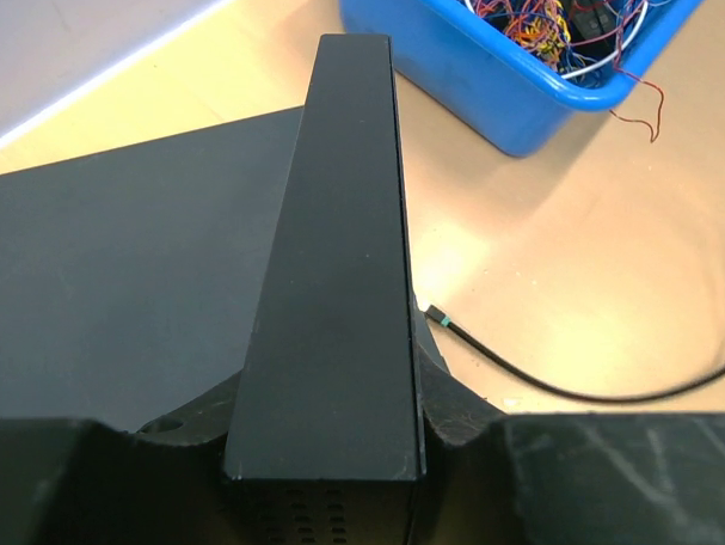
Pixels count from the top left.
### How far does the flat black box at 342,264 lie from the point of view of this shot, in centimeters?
9.4 cm

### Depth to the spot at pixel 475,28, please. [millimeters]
355 mm

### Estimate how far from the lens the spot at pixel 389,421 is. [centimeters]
6.9 cm

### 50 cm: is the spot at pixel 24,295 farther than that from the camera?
nope

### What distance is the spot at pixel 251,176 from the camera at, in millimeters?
380 mm

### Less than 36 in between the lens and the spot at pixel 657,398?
yep

